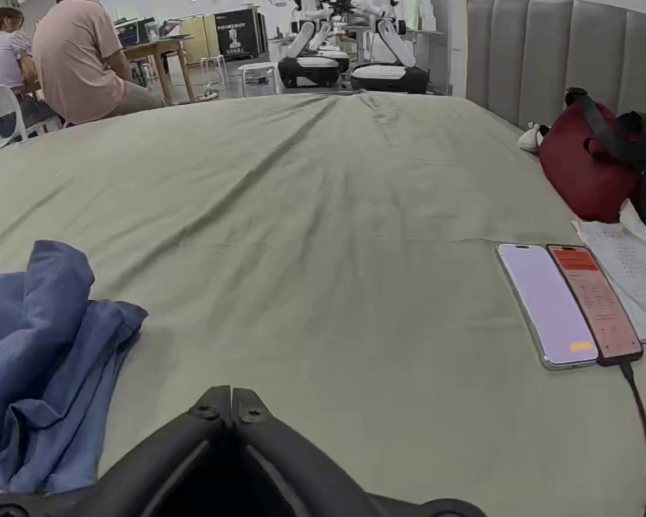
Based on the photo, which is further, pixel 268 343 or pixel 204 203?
pixel 204 203

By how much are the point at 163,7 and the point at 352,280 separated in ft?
26.602

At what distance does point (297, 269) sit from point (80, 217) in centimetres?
32.9

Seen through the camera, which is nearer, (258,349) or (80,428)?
(80,428)

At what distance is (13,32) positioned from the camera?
34.03 inches

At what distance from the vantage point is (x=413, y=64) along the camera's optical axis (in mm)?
2562

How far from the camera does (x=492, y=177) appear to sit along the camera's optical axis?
0.470 metres

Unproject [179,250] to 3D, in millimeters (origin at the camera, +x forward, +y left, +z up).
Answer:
(311, 150, 9)

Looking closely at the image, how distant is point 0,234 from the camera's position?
0.319 meters

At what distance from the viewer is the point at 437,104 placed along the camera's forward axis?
2.768 feet

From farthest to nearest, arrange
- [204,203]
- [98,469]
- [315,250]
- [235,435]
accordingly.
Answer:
1. [204,203]
2. [315,250]
3. [98,469]
4. [235,435]

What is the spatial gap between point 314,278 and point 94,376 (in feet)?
0.659

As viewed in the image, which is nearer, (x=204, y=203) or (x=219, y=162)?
(x=204, y=203)

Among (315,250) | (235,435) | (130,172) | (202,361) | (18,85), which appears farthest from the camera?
(18,85)

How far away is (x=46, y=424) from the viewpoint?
5.18 inches

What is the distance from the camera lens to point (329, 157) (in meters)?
0.501

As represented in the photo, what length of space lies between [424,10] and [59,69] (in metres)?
3.286

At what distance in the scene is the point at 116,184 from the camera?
1.436ft

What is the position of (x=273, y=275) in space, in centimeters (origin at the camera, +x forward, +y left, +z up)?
(29.0, 4.5, -1.5)

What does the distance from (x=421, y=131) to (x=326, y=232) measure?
1.382 ft

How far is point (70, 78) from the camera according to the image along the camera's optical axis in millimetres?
997

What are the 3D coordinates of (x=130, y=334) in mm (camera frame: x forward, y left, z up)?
(217, 150, -63)

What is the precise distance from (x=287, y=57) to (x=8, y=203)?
3.573m
